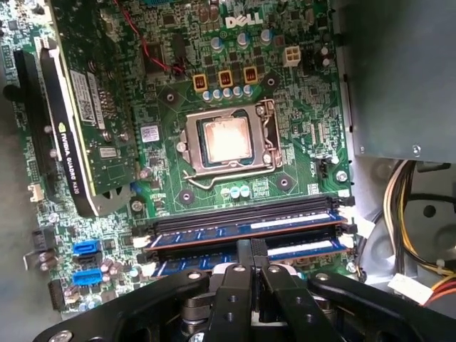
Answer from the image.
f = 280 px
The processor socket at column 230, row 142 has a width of 5.2 centimetres.
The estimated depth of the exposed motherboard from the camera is 21.0 centimetres.
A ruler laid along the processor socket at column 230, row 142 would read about 7.2 centimetres.
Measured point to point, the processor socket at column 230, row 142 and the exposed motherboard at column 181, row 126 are 3.9 centimetres apart.
